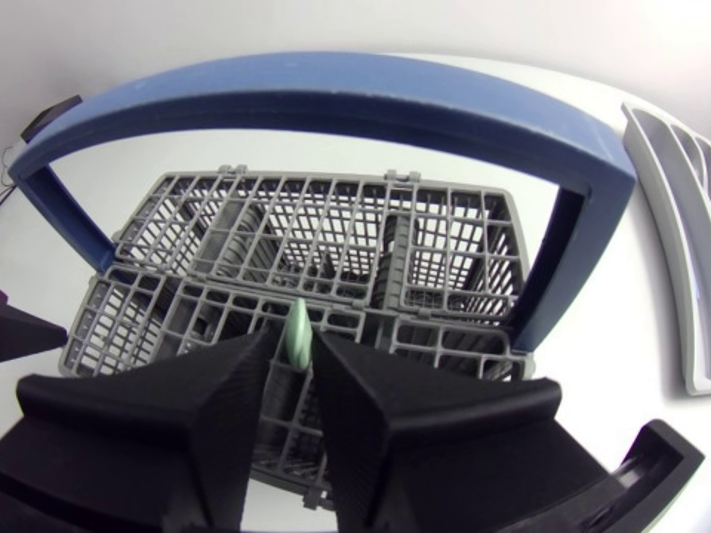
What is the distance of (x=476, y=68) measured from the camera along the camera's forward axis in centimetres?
45.4

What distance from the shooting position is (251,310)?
0.14m

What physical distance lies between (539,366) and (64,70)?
1.14 m

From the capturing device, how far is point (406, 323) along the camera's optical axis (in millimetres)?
126

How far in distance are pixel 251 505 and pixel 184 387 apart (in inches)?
8.27

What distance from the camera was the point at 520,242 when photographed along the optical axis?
141mm

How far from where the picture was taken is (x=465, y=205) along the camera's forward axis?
0.16 m

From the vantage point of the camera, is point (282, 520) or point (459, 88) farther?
point (282, 520)

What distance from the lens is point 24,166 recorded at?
0.08 metres

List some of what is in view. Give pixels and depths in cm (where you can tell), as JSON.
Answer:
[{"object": "grey tray", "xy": [708, 252]}, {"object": "utensil", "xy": [296, 336], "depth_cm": 10.7}, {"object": "basket", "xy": [280, 239]}]

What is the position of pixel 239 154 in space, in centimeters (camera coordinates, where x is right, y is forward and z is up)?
(-14.2, 38.6, 14.0)

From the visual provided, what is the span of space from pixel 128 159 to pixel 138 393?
0.54m

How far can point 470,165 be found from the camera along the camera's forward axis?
1.105 feet

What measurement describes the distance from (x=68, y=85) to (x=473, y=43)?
3.366 feet

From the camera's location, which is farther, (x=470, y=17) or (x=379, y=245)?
(x=470, y=17)

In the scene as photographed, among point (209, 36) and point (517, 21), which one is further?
point (209, 36)

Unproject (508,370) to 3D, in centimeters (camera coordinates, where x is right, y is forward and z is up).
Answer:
(6.2, 12.0, -4.1)

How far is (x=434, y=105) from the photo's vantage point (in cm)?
4.6
